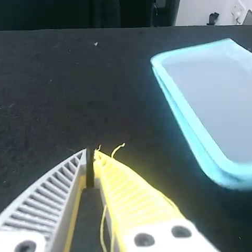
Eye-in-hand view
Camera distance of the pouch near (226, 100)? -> Roughly 30.0 cm.
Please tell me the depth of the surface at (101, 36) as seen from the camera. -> Looks like 44.8 cm.
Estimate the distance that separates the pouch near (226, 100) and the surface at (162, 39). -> Roughly 19.3 cm in a straight line.
